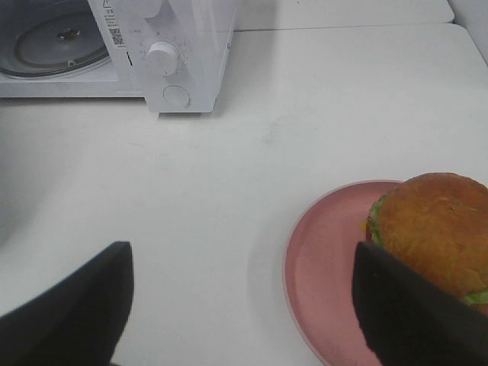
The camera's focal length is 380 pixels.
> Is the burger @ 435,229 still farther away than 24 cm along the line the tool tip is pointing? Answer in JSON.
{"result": false}
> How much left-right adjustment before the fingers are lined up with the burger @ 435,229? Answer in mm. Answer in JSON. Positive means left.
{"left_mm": -127}
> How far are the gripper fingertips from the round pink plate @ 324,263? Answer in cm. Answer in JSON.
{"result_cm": 27.4}
